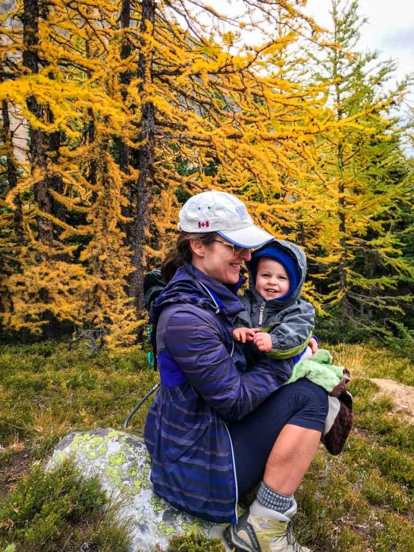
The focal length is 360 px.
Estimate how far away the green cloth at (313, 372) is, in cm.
223.6
